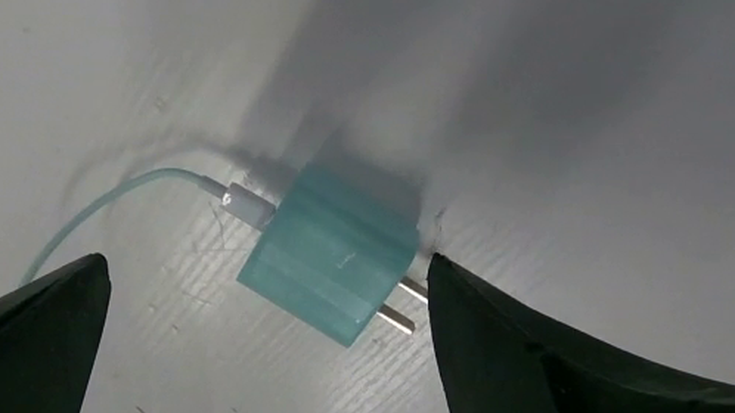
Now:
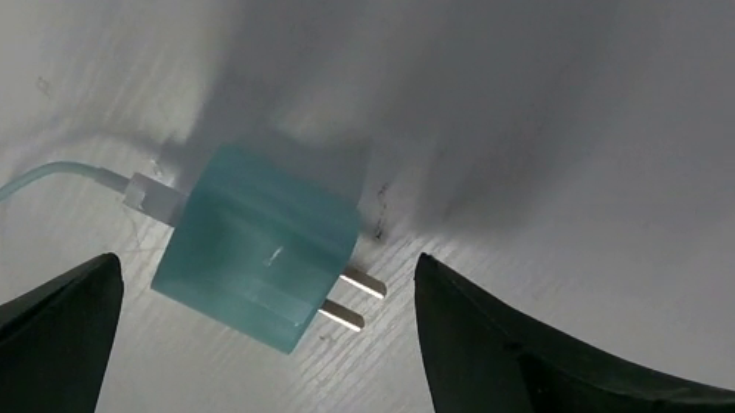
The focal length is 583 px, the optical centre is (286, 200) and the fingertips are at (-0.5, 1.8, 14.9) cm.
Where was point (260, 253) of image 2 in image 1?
[332, 258]
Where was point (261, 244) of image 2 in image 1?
[334, 250]
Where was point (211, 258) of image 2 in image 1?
[291, 260]
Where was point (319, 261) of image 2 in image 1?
[381, 269]
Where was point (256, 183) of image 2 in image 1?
[333, 199]
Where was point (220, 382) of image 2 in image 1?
[280, 373]
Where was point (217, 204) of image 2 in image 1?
[300, 214]
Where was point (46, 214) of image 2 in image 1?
[148, 214]
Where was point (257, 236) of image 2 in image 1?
[331, 244]
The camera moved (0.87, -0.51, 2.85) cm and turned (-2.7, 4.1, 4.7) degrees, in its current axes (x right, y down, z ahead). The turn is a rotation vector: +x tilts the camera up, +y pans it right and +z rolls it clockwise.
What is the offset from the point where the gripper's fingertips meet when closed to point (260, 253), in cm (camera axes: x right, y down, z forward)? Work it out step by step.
Same point in image 1: (332, 258)
Lens distortion: small
With the camera's turn undone = (332, 258) rotated by (2.7, -4.1, -4.7) degrees = (294, 228)
Disparity in x = 294 - 260 = 34 px
Pixels from centre = 294 - 286 = 8 px
Depth = (focal length × move right - pixels from centre × move ahead) / disparity = (583 × 0.87 - 8 × 2.85) / 34 = (507.21 - 22.8) / 34 = 484.41 / 34 = 14.2 cm
Right of the camera = (x - centre x) × depth / focal length = (260 - 286) × 14.2 / 583 = -0.6 cm
Down from the camera = (y - centre y) × depth / focal length = (253 - 200) × 14.2 / 583 = 1.3 cm
From the fingertips = (right, down, depth) - fingertips = (-0.6, 1.3, 14.2) - (-0.5, 1.8, 14.9) = (-0.1, -0.5, -0.7) cm
If I closed now, would that point be between the fingertips? yes
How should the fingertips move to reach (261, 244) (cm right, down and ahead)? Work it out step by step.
Same point in image 1: (334, 250)
Lens distortion: small
With the camera's turn undone = (334, 250) rotated by (2.7, -4.1, -4.7) degrees = (295, 220)
Disparity in x = 295 - 261 = 34 px
Pixels from centre = 295 - 286 = 9 px
Depth = (focal length × move right - pixels from centre × move ahead) / disparity = (583 × 0.87 - 9 × 2.85) / 34 = (507.21 - 25.65) / 34 = 481.56 / 34 = 14.2 cm
Right of the camera = (x - centre x) × depth / focal length = (261 - 286) × 14.2 / 583 = -0.6 cm
Down from the camera = (y - centre y) × depth / focal length = (244 - 200) × 14.2 / 583 = 1.1 cm
From the fingertips = (right, down, depth) - fingertips = (-0.6, 1.1, 14.2) - (-0.5, 1.8, 14.9) = (-0.1, -0.7, -0.7) cm
If I closed now, would that point be between the fingertips? maybe
